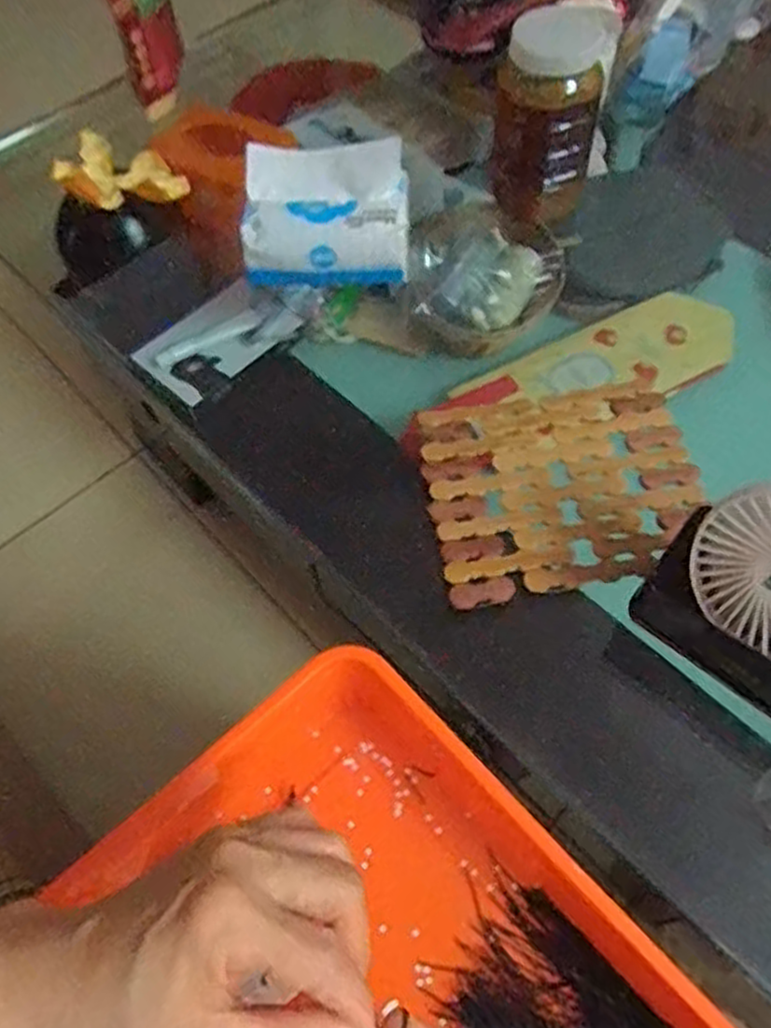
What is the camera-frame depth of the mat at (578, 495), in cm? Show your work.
Edges: (430, 517), (697, 467)
Real size across the view ≈ 20.1 cm
Apparent size = sqrt((697 - 430)^2 + (517 - 467)^2) = 272 px
Focal length ≈ 750 px
Distance = focal length * real size / apparent size = 750 * 20.1 / 272 = 55.4 cm
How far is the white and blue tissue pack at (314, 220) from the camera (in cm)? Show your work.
Edges: (241, 220), (409, 220)
Real size across the view ≈ 14.9 cm
Apparent size = 409 - 241 = 168 px
Distance = focal length * real size / apparent size = 750 * 14.9 / 168 = 66.5 cm
